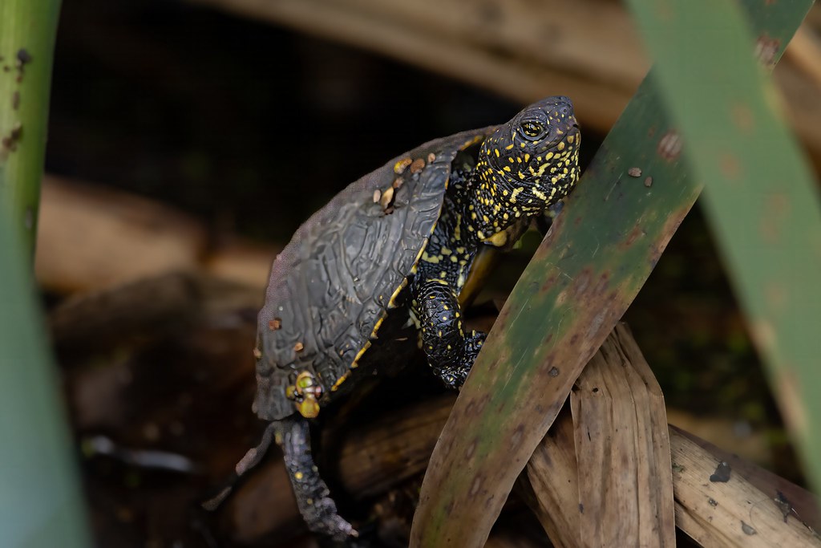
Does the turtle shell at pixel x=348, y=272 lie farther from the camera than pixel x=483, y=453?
yes
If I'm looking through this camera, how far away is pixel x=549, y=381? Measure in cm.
14.6 centimetres
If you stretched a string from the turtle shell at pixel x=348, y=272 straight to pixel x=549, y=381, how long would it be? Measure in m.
0.044 metres
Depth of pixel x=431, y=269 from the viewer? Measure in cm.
17.6 centimetres
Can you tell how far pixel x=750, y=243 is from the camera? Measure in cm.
9.3 centimetres
